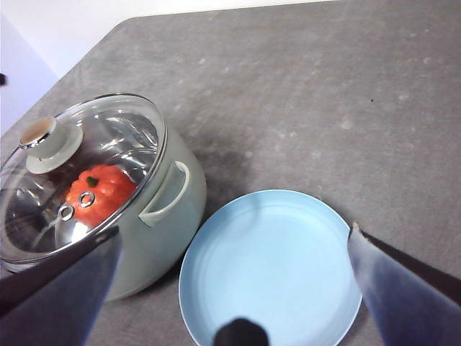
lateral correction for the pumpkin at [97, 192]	left
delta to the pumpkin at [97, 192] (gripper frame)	left by 16.3 cm, down by 9.0 cm, forward by 23.5 cm
